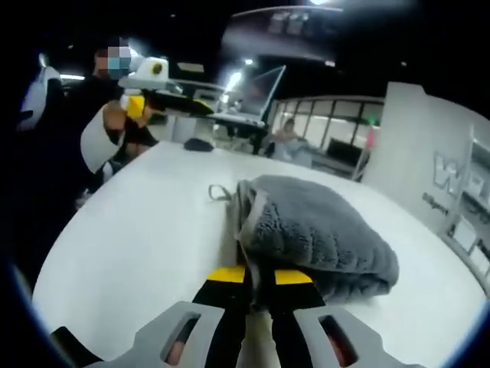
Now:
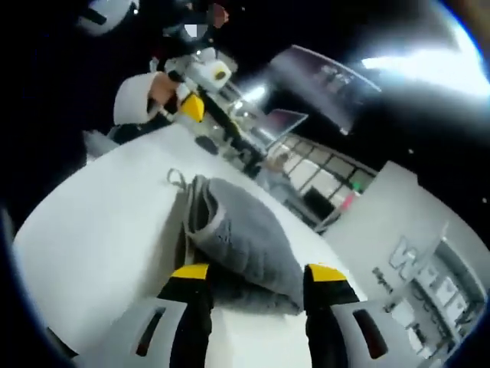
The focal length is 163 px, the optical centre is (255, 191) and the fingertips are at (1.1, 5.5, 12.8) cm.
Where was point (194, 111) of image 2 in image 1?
[135, 109]
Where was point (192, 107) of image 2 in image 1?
[133, 107]
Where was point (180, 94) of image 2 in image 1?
[123, 105]
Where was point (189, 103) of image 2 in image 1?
[130, 106]
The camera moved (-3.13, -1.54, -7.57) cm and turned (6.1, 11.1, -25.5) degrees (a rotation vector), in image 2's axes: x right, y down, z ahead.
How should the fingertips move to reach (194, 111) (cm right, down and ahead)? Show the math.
Match in image 1: (135, 109)
Lens distortion: too large to triangulate
Depth by eye ≈ 18.7 cm
Right of the camera ≈ -8.2 cm
Down from the camera ≈ -10.6 cm
From the fingertips = (right, down, depth) - fingertips = (-8.2, -10.6, 18.7) - (1.1, 5.5, 12.8) = (-9.3, -16.1, 5.9) cm
Would the fingertips close on that exact spot? no
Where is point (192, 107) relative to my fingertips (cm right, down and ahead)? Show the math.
Match in image 1: (133, 107)
Lens distortion: too large to triangulate
Depth by eye ≈ 18.8 cm
Right of the camera ≈ -8.6 cm
Down from the camera ≈ -11.3 cm
From the fingertips = (right, down, depth) - fingertips = (-8.6, -11.3, 18.8) - (1.1, 5.5, 12.8) = (-9.7, -16.8, 6.0) cm
Would the fingertips close on that exact spot? no
